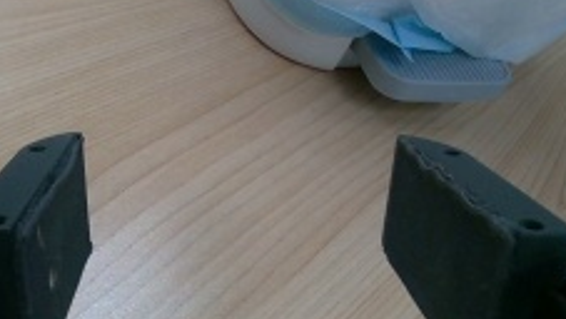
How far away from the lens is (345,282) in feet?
0.665

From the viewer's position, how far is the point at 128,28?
0.825ft

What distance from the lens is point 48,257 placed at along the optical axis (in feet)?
0.266

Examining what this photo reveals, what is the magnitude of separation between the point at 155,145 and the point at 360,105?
10.5cm

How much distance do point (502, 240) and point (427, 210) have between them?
0.021 m

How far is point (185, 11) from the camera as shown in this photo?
273 mm

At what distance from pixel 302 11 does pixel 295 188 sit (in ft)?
0.249

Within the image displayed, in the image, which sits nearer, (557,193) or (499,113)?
(557,193)

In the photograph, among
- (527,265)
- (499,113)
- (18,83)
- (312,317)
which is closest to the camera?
(527,265)

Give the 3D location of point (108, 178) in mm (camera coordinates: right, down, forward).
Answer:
(-66, 7, 198)

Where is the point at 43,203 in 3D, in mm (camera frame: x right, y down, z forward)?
(-37, 7, 80)

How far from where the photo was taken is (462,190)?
0.091 metres

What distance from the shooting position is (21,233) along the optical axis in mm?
71

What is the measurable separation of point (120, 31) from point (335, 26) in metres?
0.098

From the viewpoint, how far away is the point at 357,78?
0.280m

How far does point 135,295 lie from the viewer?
6.80 inches

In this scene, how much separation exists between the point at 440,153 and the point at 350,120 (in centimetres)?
15.4

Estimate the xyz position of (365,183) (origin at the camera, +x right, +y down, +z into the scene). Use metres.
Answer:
(0.034, 0.010, 0.238)

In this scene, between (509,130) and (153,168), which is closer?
(153,168)

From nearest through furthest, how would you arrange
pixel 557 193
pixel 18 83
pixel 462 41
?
pixel 18 83
pixel 462 41
pixel 557 193

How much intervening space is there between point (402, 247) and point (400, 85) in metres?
0.142

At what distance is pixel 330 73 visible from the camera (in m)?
0.277
